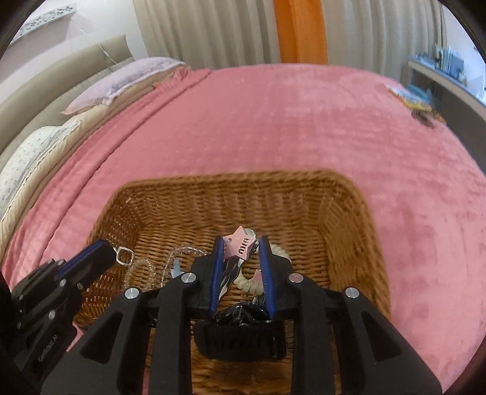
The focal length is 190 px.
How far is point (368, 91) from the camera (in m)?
0.48
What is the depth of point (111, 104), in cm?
57.4
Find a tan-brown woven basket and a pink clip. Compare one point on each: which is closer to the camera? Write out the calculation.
Tan-brown woven basket: pixel (316, 214), depth ≈ 17.9 cm
Pink clip: pixel (238, 243), depth ≈ 12.1 cm
Depths: 12.1 < 17.9
Closer: pink clip
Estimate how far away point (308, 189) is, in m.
0.17
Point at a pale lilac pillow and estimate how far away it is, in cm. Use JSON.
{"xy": [110, 87], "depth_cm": 58.0}
